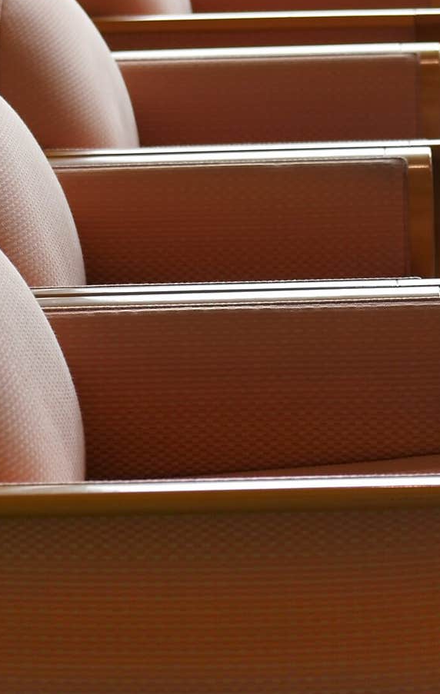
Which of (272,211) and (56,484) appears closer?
(56,484)

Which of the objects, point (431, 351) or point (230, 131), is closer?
point (431, 351)

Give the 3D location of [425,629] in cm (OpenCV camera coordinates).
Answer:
(18, 24, 269)

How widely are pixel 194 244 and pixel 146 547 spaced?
5.30ft

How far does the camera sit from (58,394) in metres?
3.14

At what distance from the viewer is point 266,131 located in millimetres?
5109

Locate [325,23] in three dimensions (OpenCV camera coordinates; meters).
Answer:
(0.19, -0.58, 5.60)

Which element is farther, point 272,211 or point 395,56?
point 395,56

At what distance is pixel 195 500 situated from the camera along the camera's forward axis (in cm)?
258

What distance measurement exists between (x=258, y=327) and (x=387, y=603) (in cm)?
77

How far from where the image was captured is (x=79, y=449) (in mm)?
3287

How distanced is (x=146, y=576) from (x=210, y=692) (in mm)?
123

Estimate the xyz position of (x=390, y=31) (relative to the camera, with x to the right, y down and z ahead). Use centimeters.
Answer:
(31, -57, 559)

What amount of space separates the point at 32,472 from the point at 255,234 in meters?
1.45

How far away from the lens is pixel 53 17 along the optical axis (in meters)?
4.27

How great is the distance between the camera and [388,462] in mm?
3461

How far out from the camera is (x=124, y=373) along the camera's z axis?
11.3ft

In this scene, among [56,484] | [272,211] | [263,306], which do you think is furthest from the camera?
[272,211]

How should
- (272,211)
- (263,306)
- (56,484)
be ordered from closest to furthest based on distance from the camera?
(56,484)
(263,306)
(272,211)

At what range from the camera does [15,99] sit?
4195 mm

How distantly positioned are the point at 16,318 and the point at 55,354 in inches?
9.0

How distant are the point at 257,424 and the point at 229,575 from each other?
83cm

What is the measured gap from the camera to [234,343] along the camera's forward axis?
11.2ft
